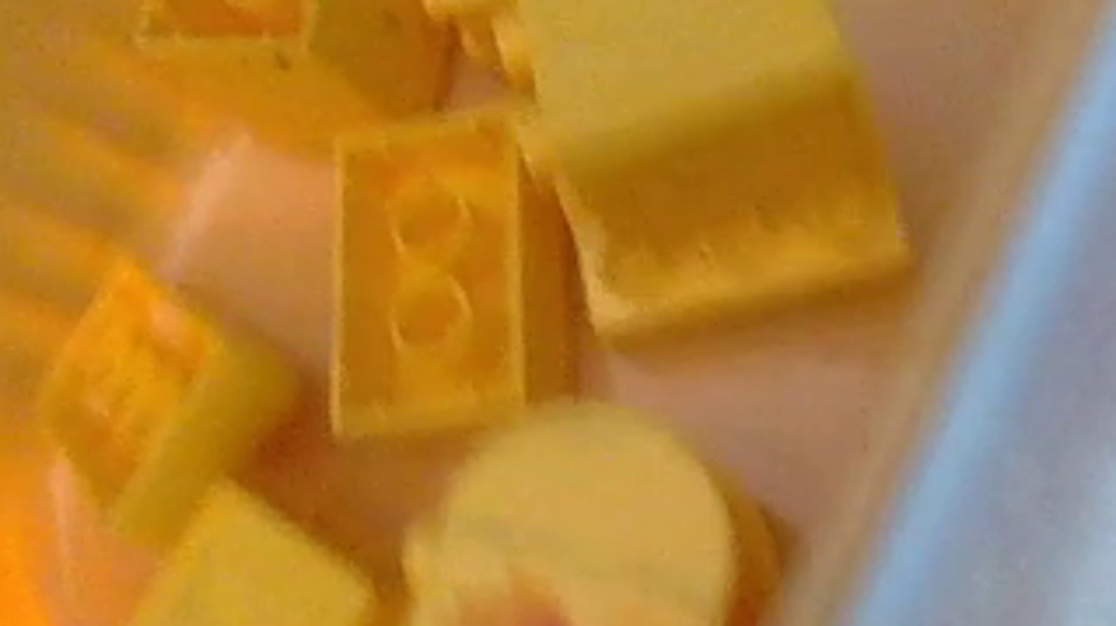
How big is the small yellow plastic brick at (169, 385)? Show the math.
Real span: about 3.3 cm
Edges: (95, 501), (211, 322)
Apparent span = sqrt((211 - 95)^2 + (501 - 322)^2) = 213 px
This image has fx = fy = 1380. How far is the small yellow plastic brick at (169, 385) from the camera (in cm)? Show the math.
Depth = focal length * real span / apparent span = 1380 * 3.3 / 213 = 21.4 cm
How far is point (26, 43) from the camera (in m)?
0.215
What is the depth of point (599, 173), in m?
0.185
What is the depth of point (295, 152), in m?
0.242
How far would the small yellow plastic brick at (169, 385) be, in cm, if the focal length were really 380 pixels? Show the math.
Depth = focal length * real span / apparent span = 380 * 3.3 / 213 = 5.9 cm
